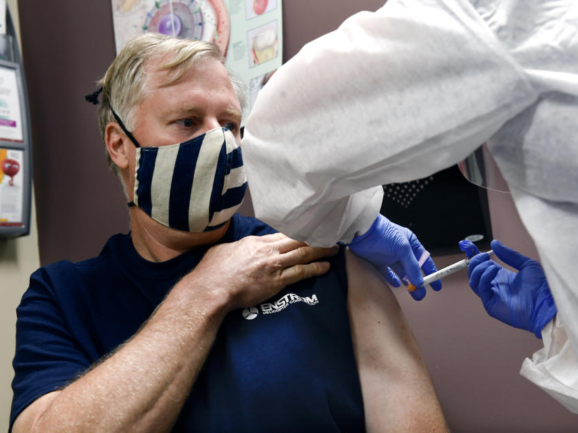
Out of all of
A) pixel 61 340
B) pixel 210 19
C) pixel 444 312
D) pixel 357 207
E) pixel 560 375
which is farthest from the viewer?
pixel 210 19

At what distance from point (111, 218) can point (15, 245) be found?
1.42ft

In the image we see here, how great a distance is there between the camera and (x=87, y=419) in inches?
40.1

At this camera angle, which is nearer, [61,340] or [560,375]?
[560,375]

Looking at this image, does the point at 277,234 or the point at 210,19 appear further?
the point at 210,19

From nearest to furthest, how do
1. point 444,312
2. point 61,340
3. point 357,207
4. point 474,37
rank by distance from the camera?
1. point 474,37
2. point 357,207
3. point 61,340
4. point 444,312

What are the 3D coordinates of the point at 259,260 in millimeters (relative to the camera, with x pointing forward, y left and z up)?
(1286, 71, -105)

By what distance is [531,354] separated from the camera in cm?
156

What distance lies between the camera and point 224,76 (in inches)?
58.7

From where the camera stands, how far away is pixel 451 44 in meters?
0.70

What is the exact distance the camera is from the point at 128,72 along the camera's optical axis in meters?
1.48

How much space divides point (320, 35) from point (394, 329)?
107 cm

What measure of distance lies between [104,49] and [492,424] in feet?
6.65

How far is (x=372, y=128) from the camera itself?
751 mm

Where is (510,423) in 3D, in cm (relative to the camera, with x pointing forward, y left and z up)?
(154, -63, -59)

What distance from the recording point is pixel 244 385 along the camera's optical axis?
1178mm

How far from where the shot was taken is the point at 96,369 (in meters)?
1.10

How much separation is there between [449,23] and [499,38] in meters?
0.07

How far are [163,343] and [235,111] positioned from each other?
2.17 feet

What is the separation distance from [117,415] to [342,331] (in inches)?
21.2

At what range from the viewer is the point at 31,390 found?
113cm

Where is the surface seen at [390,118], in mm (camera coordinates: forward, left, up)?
(741, -139, 135)

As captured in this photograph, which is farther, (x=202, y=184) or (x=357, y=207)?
(x=202, y=184)
